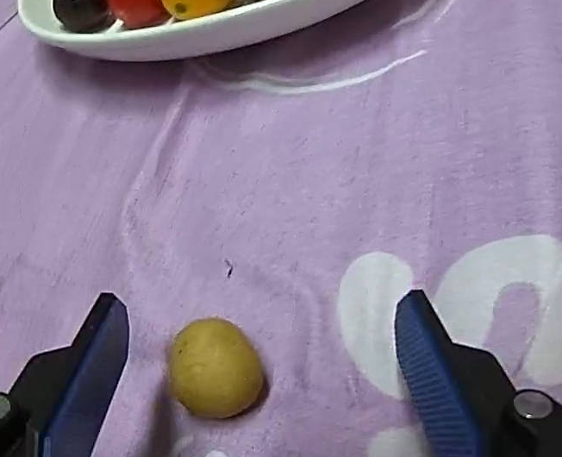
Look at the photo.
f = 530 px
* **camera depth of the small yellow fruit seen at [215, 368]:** 12.5 centimeters
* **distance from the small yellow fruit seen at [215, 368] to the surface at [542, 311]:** 8.4 centimeters
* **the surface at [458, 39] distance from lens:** 19.6 centimeters
